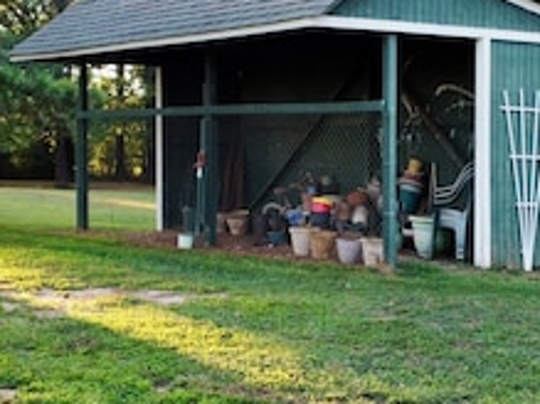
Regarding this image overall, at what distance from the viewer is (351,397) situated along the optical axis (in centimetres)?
428

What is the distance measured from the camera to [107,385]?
176 inches

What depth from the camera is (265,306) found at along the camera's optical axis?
6.58 meters

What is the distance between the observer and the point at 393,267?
8.42m

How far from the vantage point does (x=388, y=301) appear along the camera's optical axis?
6874mm

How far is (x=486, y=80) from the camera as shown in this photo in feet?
28.5

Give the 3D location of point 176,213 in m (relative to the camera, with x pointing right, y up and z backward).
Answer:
(-1.11, -0.13, -12.49)

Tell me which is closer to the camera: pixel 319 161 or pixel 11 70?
pixel 319 161

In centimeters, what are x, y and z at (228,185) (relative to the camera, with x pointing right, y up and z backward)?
(-47, 19, -1200)

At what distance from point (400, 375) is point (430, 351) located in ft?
1.98

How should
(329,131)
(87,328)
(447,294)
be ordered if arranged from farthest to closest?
(329,131), (447,294), (87,328)

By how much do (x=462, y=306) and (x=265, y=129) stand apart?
208 inches

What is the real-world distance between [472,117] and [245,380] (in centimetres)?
538

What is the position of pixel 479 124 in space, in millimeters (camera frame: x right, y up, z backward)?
(1824, 674, -8688)

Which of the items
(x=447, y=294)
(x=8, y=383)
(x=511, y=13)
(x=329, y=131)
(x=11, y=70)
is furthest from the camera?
(x=11, y=70)

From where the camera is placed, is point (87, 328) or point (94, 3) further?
point (94, 3)

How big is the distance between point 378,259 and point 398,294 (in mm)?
1600

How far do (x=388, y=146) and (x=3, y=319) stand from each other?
3.53m

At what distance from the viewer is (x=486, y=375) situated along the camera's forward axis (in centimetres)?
467

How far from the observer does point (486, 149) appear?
343 inches

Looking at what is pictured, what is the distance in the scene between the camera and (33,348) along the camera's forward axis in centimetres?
528

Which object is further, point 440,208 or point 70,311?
point 440,208

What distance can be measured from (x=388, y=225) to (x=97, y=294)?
8.42 feet
